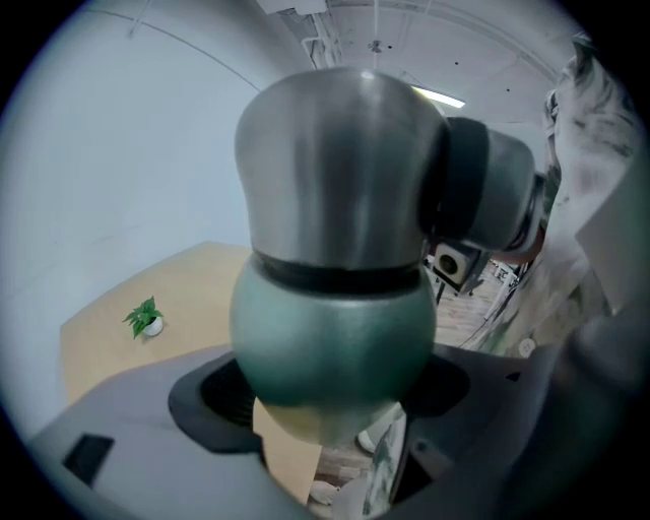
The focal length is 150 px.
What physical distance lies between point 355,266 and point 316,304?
3.1 centimetres

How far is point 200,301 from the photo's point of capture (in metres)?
0.462

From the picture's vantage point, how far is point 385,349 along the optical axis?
0.270 ft

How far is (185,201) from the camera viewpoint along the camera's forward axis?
2.647 ft

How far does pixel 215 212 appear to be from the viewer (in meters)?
1.093

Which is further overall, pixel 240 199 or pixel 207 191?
pixel 240 199

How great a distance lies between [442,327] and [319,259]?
2150mm

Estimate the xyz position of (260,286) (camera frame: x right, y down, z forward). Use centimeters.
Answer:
(-4.0, 1.7, 9.0)

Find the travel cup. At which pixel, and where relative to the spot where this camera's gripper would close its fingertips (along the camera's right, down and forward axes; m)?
(331, 325), offset (-0.004, -0.016, -0.028)

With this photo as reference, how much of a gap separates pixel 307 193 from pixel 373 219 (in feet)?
0.132

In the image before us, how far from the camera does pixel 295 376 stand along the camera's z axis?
0.082 metres

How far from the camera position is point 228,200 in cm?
120.3

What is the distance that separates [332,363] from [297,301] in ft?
0.140

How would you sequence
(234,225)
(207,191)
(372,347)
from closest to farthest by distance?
(372,347) → (207,191) → (234,225)

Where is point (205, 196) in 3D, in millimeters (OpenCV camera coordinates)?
(-919, -486, 964)

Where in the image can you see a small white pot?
(152, 327)

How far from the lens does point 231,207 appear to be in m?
1.258

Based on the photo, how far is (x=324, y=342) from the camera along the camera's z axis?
8.1 cm
